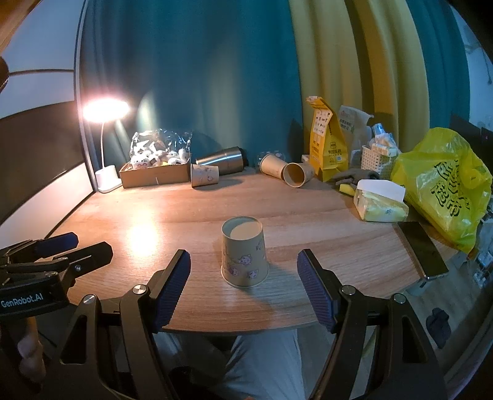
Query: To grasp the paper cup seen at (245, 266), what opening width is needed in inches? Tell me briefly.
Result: 2.3 inches wide.
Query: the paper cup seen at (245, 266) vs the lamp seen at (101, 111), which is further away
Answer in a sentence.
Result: The lamp is the more distant one.
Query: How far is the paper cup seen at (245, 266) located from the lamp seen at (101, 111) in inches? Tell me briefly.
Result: Approximately 27.6 inches.
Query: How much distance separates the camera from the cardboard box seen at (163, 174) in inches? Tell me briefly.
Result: Close to 23.3 inches.
